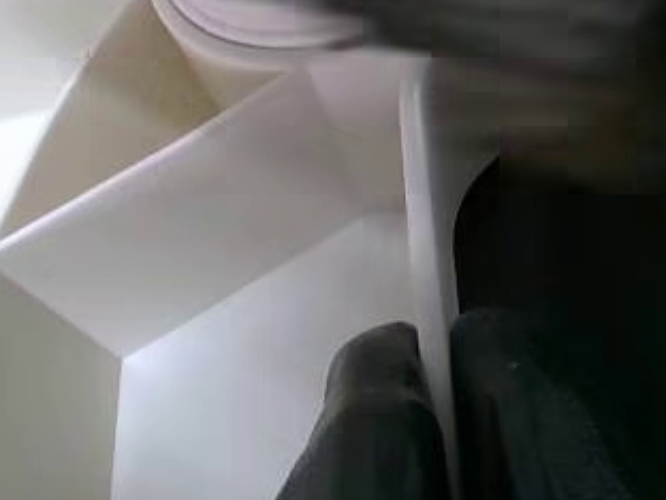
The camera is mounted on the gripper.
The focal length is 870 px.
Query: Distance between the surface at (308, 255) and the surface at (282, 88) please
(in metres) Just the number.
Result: 0.034
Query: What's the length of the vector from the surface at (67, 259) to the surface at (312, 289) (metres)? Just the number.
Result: 0.037
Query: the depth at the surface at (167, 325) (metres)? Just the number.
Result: 0.143
